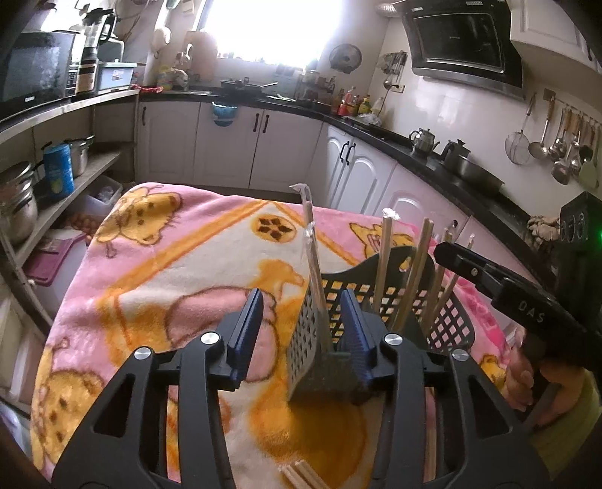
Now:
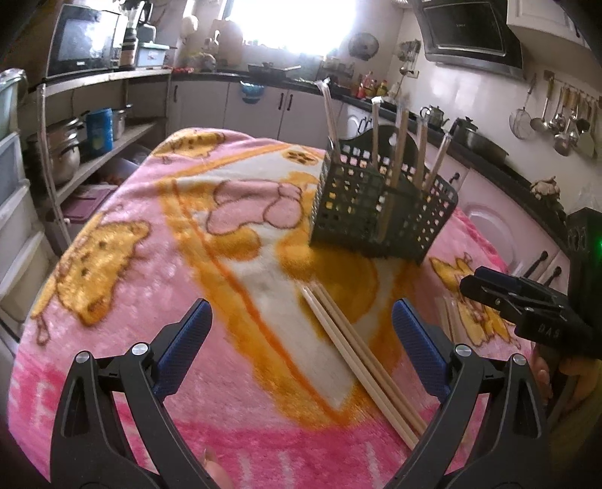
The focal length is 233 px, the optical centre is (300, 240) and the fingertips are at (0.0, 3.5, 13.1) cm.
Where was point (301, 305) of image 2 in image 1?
[284, 484]
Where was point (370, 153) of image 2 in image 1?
[370, 286]
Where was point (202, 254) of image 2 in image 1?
[167, 433]
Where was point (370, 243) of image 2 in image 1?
[360, 391]
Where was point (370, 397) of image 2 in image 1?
out of view
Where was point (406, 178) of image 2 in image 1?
[415, 314]
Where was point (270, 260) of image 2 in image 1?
[245, 437]
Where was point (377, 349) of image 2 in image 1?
out of view
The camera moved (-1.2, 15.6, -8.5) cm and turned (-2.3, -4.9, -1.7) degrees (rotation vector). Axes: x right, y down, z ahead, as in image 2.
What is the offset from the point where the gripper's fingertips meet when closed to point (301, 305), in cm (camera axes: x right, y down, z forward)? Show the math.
In image 1: (284, 484)
Lens distortion: too large to triangulate
Depth by eye ≈ 21.7 cm
Right of the camera ≈ 0.1 cm
Down from the camera ≈ 6.3 cm
Offset = (right, down, depth) − fingertips = (0.1, 6.3, 21.7) − (0.0, 3.5, 13.1) = (0.1, 2.8, 8.6) cm
Between the fingers? no
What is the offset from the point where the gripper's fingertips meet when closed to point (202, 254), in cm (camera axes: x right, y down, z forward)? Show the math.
In image 1: (167, 433)
Lens distortion: too large to triangulate
Depth by eye ≈ 23.6 cm
Right of the camera ≈ -10.6 cm
Down from the camera ≈ 1.5 cm
Offset = (right, down, depth) − fingertips = (-10.6, 1.5, 23.6) − (0.0, 3.5, 13.1) = (-10.6, -2.0, 10.5) cm
Between the fingers? no
